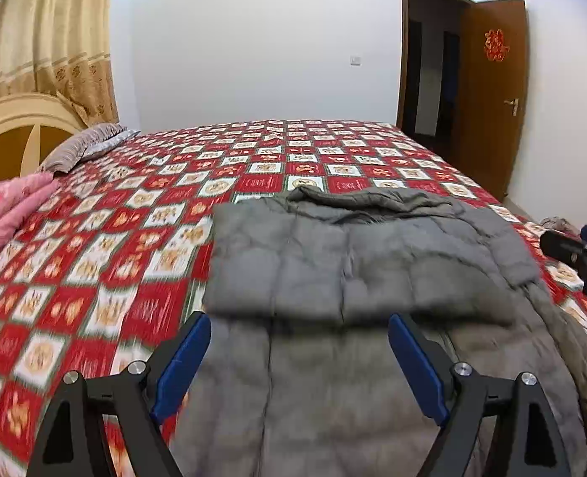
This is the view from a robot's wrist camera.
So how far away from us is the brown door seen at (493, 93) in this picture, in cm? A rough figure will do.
135 cm
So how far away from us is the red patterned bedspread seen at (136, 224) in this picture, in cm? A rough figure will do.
41 cm
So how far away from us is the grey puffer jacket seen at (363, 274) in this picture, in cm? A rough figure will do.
23 cm
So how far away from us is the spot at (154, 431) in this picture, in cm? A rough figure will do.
4 cm
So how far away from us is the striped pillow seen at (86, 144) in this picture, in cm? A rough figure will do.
93 cm
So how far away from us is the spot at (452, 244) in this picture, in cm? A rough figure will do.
24 cm
